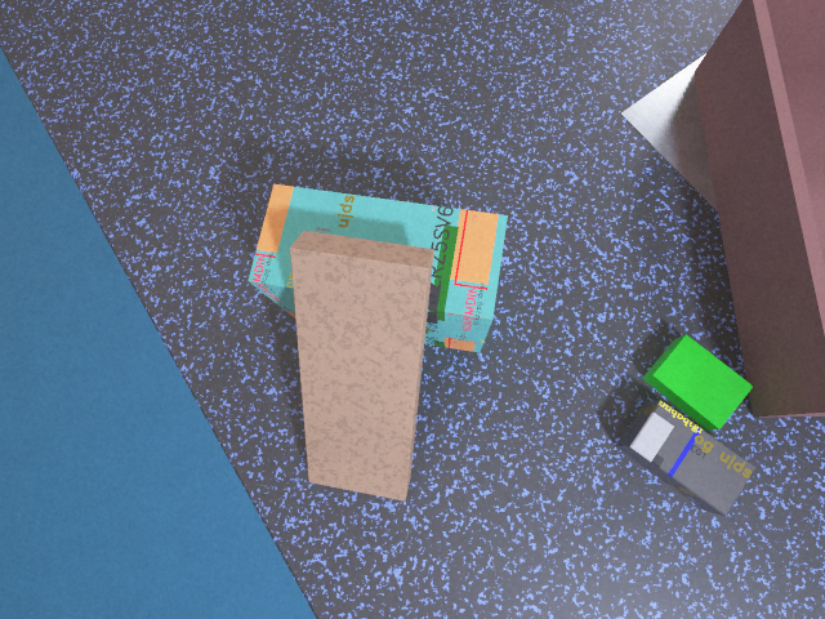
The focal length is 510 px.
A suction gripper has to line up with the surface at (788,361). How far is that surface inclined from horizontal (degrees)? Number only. 90
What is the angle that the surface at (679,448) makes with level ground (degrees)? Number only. 0
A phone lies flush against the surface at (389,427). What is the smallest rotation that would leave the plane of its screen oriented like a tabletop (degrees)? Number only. 49
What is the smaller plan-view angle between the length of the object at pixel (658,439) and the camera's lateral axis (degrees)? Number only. 38
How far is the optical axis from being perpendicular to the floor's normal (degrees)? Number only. 75
